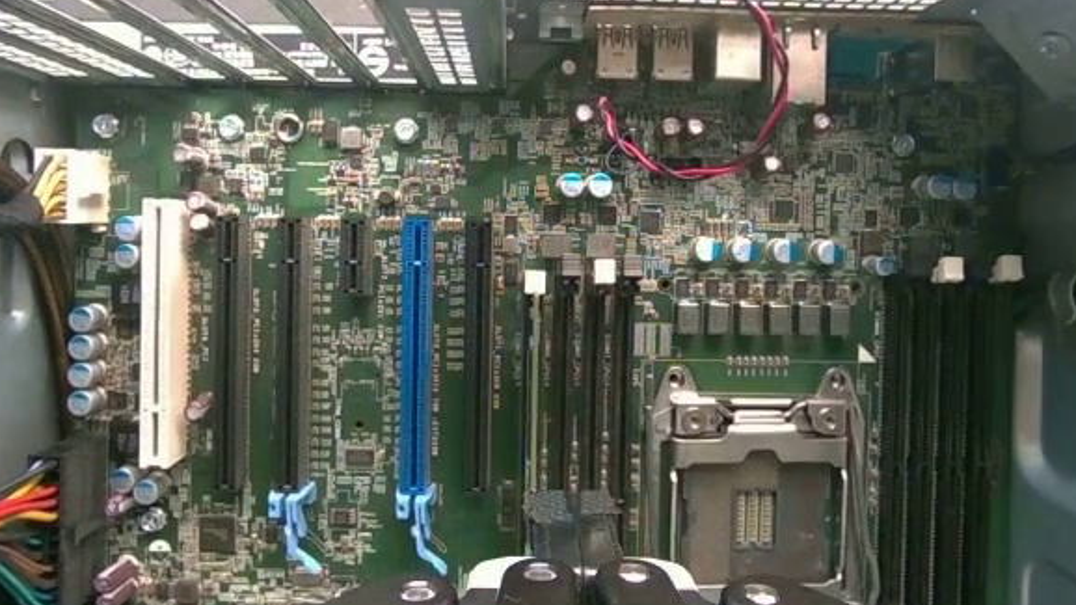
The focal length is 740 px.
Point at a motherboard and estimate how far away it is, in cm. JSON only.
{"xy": [443, 332], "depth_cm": 25.2}
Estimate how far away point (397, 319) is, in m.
0.252
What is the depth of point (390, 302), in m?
0.252
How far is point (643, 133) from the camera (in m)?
0.253
